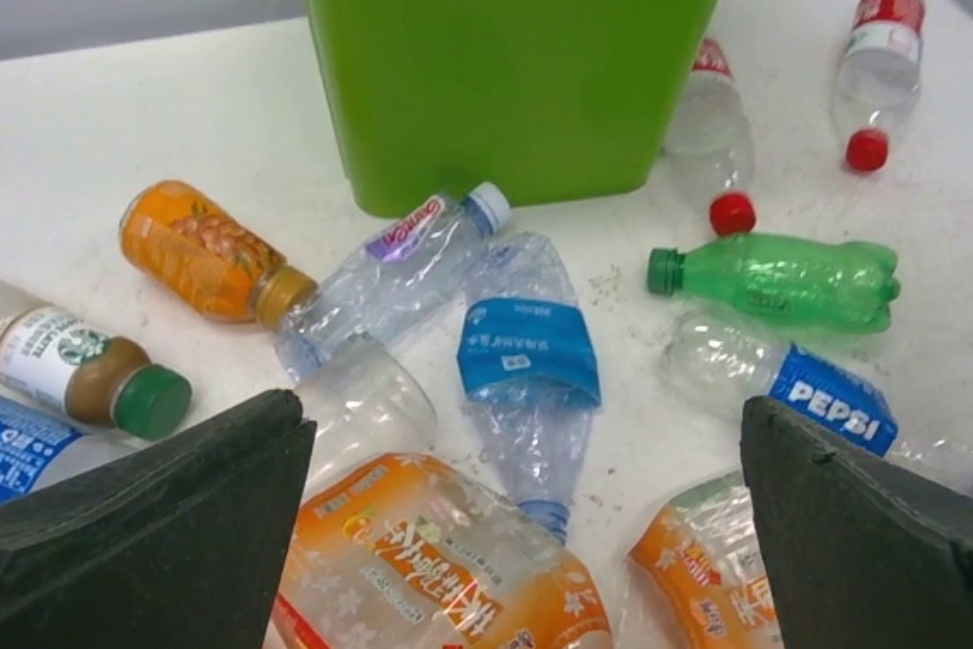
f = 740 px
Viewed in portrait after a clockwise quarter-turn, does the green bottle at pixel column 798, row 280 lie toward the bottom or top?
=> bottom
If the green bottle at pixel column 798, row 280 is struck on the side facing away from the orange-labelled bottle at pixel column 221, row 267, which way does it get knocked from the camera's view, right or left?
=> left
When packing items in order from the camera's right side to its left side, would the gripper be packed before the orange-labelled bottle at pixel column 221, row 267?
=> yes
